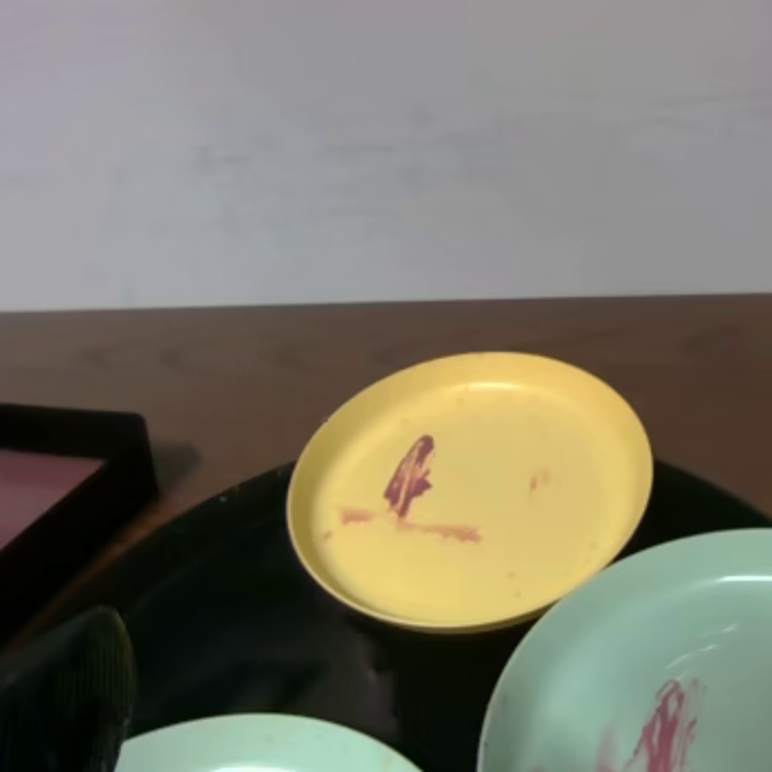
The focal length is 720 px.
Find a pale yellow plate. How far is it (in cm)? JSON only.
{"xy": [500, 427], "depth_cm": 40.1}
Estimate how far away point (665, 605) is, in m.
0.288
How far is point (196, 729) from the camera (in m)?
0.261
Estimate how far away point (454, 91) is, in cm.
55.5
